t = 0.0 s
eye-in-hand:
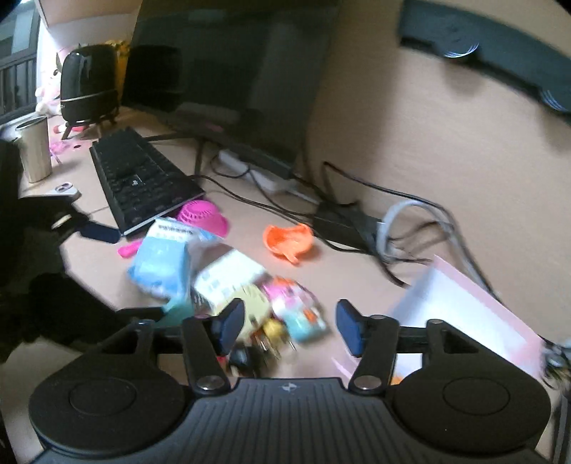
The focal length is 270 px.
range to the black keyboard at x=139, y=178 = 368 millimetres.
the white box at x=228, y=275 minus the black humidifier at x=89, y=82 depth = -235 millimetres.
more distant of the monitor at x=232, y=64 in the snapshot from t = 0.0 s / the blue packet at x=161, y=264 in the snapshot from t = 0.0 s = The monitor.
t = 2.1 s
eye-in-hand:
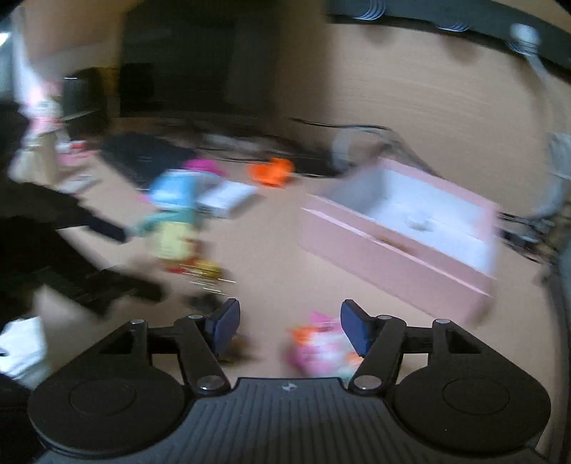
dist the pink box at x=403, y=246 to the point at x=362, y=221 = 47 millimetres.
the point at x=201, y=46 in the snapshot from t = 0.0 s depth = 348 millimetres.
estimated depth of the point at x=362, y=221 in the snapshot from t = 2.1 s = 251 millimetres.
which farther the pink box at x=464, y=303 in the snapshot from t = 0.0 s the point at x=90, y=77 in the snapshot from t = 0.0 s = The point at x=90, y=77 in the snapshot from t = 0.0 s.
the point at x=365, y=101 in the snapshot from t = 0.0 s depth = 355 millimetres.
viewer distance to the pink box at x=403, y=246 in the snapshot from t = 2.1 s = 232 millimetres.
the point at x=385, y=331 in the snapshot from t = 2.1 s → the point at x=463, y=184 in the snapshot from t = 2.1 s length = 431 millimetres.
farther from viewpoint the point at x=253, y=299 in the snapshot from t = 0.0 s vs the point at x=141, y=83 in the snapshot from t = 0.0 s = The point at x=141, y=83 in the snapshot from t = 0.0 s.
